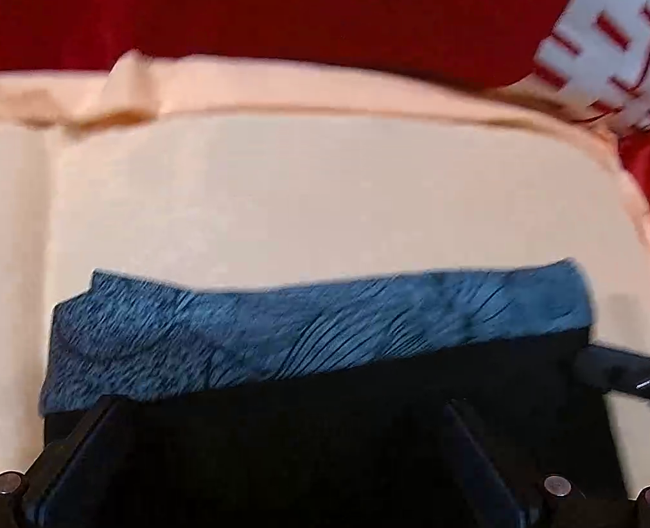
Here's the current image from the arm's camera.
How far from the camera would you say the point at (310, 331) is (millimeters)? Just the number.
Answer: 129
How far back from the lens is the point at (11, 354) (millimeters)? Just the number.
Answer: 144
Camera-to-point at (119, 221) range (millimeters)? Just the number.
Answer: 194
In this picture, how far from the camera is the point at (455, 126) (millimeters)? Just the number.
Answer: 294
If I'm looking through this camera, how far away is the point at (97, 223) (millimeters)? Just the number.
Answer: 190
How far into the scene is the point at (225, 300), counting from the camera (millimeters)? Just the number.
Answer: 129
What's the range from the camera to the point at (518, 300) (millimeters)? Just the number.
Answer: 158
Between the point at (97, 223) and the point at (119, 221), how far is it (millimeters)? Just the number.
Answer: 13
